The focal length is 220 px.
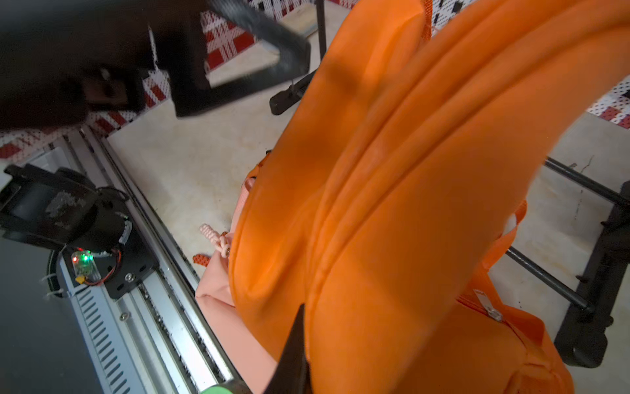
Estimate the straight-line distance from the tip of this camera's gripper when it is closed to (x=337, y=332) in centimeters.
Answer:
4.2

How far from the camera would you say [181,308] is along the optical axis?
32.5cm

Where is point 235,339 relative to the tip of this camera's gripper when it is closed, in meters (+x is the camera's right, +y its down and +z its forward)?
(-0.086, 0.091, 0.135)

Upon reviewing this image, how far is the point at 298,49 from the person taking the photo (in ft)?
0.394

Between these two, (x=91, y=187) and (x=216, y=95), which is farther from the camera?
(x=91, y=187)

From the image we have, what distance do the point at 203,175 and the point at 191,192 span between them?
0.125 feet

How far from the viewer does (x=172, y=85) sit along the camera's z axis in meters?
0.120

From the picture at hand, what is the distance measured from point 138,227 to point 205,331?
207 millimetres

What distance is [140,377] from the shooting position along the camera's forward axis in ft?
0.937

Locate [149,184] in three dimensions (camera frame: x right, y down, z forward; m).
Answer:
(-0.321, -0.018, 0.421)

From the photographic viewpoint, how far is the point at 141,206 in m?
0.404

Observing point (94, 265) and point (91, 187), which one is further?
point (94, 265)

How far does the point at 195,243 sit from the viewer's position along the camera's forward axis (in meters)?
0.364

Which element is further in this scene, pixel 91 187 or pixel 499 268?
pixel 499 268

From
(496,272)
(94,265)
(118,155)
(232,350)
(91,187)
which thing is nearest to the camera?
(232,350)

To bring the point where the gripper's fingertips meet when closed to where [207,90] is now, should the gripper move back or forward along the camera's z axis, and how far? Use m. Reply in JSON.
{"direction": "forward", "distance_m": 0.029}

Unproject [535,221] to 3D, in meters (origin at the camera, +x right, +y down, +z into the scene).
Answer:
(0.344, 0.040, 0.348)

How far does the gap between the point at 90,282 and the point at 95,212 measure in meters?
0.103

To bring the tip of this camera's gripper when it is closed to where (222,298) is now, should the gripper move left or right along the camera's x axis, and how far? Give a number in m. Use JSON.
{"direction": "left", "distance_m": 0.107}

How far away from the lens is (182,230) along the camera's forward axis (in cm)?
37.5

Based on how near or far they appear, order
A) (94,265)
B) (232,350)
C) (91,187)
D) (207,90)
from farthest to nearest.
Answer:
(94,265) → (91,187) → (232,350) → (207,90)

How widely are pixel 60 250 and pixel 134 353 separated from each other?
218 mm

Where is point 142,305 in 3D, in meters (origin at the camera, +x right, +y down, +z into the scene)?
(-0.257, 0.153, 0.324)

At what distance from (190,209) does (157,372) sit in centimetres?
21.8

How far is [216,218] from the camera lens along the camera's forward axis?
1.253 ft

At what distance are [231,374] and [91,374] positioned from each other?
18.5 cm

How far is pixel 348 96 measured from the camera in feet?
0.412
